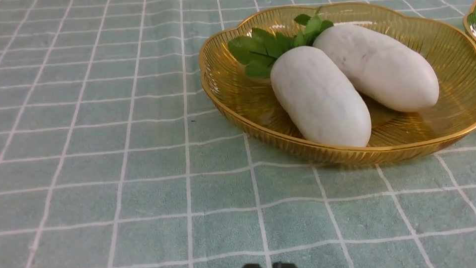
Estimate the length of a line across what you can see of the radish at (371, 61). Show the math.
Actual span ~ 11.8 cm
Endpoints: (321, 33), (437, 99)
Span in the image = sqrt((437 - 321)**2 + (99 - 33)**2) = 133 px
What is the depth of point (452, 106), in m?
0.39
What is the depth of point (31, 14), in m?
0.57
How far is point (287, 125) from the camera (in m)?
0.38
